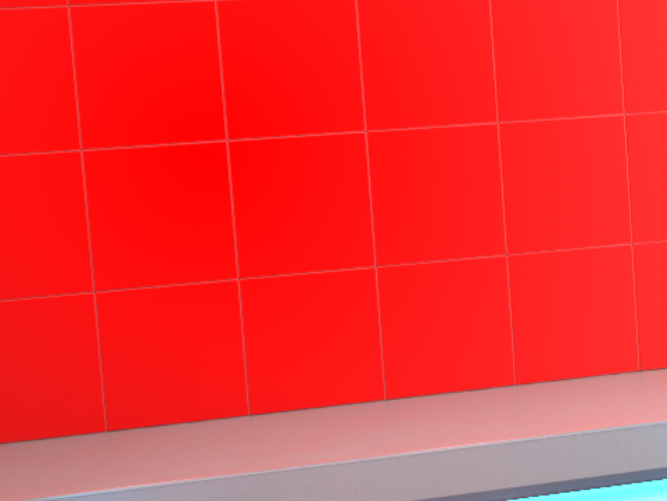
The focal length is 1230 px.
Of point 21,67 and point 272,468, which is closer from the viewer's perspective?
point 272,468

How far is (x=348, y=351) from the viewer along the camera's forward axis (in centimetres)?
457

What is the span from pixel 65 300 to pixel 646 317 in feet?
7.07

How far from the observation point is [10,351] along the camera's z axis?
445cm

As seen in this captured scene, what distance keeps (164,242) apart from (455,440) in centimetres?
130

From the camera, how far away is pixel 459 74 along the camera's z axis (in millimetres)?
4534

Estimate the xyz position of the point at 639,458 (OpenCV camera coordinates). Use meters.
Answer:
(0.98, 0.67, 3.88)

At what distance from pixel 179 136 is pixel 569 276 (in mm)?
1537

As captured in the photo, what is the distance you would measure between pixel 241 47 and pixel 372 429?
143cm

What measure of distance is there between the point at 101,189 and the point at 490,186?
140cm

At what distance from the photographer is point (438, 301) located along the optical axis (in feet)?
15.1

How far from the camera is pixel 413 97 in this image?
4.52m

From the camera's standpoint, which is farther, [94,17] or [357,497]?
[94,17]

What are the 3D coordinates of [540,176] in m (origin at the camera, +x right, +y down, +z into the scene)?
(0.78, -0.28, 4.59)

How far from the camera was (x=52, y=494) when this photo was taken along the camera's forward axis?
12.2ft

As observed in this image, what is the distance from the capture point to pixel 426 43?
4.51m

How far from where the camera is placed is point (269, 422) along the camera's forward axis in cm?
441

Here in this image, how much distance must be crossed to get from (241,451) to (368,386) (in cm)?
72

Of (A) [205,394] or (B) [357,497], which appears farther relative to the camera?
(A) [205,394]

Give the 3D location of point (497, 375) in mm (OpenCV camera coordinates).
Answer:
(619, 474, 4638)

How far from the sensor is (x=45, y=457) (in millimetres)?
4214
